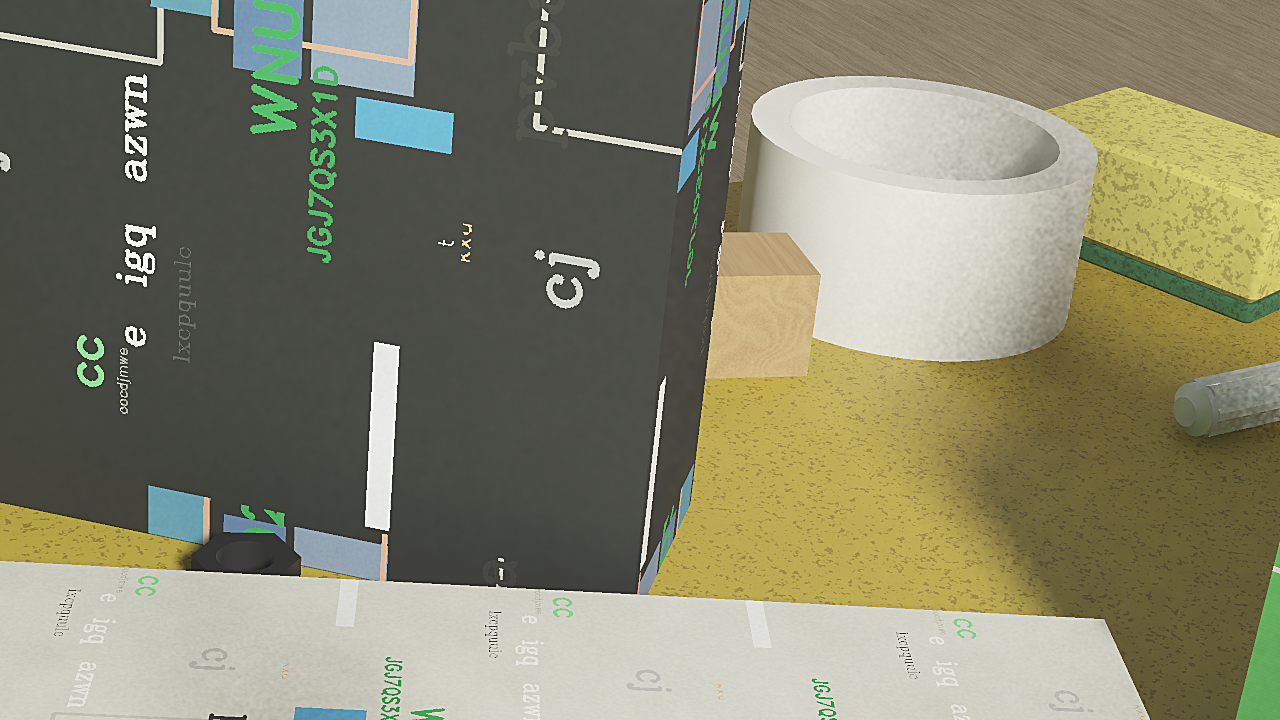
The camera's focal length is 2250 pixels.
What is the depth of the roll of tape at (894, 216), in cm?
61.7
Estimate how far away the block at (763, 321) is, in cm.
62.1
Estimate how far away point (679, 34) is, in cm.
41.1
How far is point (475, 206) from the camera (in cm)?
43.4
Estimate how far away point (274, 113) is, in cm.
43.6
